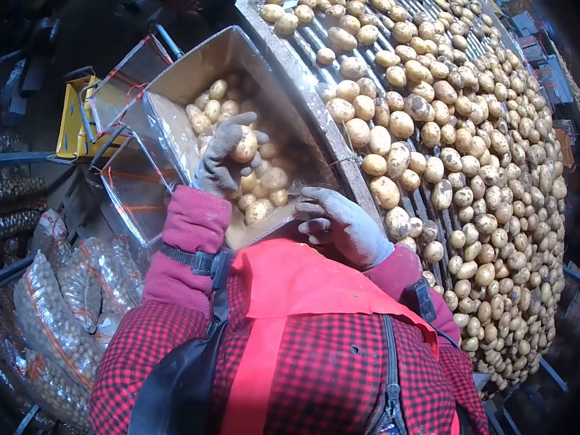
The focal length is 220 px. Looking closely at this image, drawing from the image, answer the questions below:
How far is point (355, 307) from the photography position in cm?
18.0

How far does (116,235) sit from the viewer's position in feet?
3.216

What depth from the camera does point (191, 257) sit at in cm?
29.9

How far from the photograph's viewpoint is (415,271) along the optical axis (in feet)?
0.938

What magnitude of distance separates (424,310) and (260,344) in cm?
23.9

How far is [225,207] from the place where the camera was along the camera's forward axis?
0.324 m

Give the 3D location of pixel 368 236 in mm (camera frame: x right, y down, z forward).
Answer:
(114, 27, 306)

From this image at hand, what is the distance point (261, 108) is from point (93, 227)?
54.42 inches

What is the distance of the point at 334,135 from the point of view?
1.087 ft

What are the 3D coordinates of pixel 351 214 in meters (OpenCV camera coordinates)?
(0.088, -0.004, 0.311)

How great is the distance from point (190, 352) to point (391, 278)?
272 mm

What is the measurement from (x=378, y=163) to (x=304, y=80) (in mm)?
184

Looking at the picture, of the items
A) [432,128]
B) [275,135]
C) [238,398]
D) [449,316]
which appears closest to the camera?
[238,398]

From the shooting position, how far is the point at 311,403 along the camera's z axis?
0.096 metres

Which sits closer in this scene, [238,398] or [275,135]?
[238,398]

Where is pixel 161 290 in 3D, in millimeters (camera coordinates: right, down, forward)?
(-175, 100, 259)

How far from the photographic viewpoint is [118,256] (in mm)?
913

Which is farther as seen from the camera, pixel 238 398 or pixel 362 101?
pixel 362 101

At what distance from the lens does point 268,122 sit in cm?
49.9

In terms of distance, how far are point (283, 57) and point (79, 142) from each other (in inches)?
26.10

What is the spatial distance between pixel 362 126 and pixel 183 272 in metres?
0.365

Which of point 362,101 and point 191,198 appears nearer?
point 191,198

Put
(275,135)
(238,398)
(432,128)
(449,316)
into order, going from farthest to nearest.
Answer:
(275,135), (432,128), (449,316), (238,398)
